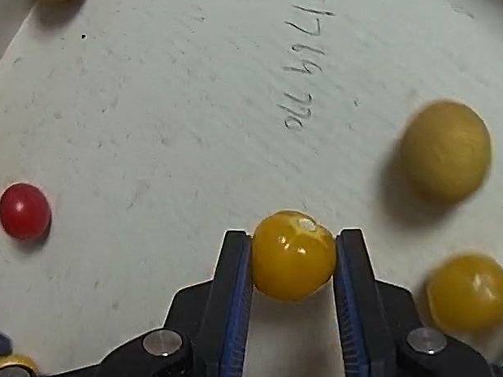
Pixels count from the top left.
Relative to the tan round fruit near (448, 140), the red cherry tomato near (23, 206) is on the left in the image.
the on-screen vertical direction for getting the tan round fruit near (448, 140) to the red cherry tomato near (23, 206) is down
